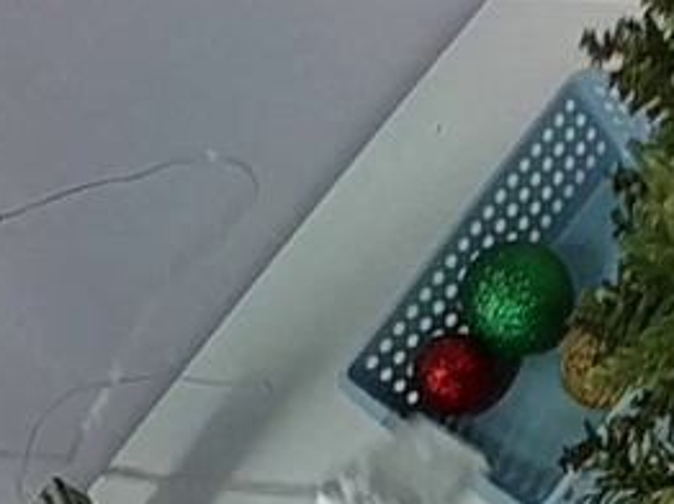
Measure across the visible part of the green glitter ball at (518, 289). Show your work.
Actual size ≈ 7.2 cm
Opposite edges: (518, 245), (518, 353)
Size in pixels = 353 - 245 = 108 px
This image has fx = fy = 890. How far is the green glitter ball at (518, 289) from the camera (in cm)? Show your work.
Distance = focal length × actual size / size in pixels = 890 × 7.2 / 108 = 59.3 cm
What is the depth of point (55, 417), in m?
0.834
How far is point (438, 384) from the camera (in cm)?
58.3
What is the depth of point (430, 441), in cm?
51.4
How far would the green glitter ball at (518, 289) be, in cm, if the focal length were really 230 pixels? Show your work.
Distance = focal length × actual size / size in pixels = 230 × 7.2 / 108 = 15.3 cm
